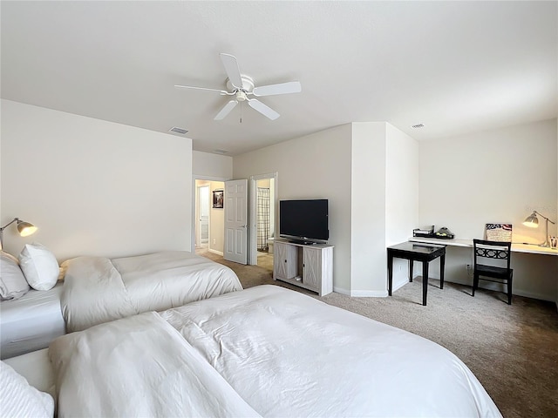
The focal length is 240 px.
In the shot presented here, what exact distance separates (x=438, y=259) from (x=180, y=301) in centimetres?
442

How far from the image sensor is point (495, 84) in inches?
101

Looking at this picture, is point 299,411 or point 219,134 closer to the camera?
point 299,411

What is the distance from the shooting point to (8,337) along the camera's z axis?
1713 mm

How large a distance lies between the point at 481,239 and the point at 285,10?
4.53 metres

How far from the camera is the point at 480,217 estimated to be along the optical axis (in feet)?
13.4

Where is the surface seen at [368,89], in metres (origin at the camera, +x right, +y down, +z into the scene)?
(0.97, -1.30, 2.65)

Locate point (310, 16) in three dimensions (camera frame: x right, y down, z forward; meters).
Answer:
(0.22, -1.31, 1.66)

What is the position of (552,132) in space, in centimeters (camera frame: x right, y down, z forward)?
(390, -109, 348)

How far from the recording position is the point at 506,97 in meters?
2.83

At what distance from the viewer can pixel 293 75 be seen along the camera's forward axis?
7.75ft

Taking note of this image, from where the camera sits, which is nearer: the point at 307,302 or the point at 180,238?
the point at 307,302

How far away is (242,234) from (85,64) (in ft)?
13.3

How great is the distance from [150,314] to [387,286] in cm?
339

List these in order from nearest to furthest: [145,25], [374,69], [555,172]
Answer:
[145,25] < [374,69] < [555,172]

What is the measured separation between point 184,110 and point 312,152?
7.01 feet

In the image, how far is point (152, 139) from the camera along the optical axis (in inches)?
162

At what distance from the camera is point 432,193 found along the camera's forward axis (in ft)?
15.1

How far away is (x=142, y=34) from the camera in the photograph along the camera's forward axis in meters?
1.84

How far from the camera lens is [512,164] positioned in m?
3.81

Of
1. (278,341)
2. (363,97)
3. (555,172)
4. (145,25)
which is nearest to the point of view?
(278,341)

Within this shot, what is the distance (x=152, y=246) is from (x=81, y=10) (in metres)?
3.28
